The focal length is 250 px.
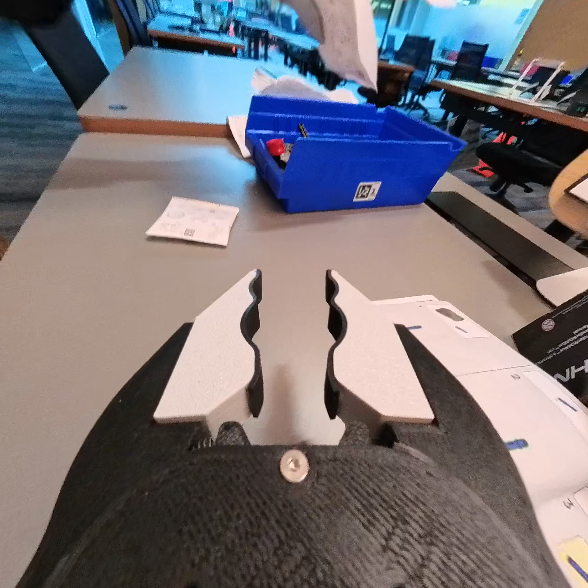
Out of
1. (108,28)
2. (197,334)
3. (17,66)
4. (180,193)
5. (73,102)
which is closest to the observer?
(197,334)

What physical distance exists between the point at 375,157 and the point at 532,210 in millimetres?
2997

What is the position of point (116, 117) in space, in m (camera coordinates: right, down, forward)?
(-0.346, -0.345, 0.481)

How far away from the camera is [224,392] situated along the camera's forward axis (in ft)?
0.222

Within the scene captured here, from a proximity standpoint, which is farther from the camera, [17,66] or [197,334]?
[17,66]

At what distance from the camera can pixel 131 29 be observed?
2139mm

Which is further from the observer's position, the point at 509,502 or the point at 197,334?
the point at 197,334

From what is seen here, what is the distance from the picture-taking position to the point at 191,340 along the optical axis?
0.084 metres

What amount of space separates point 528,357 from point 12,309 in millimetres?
458

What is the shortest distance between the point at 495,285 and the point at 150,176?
51.9 centimetres

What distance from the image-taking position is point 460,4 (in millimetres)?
4296

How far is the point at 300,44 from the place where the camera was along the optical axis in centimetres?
336.8

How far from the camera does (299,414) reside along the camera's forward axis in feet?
0.594

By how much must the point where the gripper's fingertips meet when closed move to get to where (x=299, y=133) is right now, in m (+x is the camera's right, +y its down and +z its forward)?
(0.011, -0.288, 0.312)

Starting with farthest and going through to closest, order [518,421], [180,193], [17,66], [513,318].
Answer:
[17,66], [180,193], [513,318], [518,421]

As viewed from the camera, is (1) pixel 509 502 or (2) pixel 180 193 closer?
(1) pixel 509 502

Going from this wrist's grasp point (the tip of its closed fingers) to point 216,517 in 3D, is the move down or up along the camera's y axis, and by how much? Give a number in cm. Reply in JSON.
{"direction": "down", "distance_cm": 5.3}

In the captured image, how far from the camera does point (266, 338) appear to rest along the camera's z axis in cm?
22.0

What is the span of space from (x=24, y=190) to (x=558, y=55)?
305.1 centimetres

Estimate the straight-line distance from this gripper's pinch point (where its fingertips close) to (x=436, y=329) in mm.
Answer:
160

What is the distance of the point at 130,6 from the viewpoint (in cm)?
214.1

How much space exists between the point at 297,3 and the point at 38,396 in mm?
419

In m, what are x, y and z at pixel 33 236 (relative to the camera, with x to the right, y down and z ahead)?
(-0.282, -0.062, 0.267)

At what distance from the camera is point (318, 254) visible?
1.026 feet

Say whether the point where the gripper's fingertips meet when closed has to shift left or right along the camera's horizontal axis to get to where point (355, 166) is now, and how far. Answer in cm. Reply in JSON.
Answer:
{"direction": "right", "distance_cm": 8.3}

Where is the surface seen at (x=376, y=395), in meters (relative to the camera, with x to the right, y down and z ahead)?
(0.022, 0.028, 0.067)

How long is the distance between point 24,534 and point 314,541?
183 mm
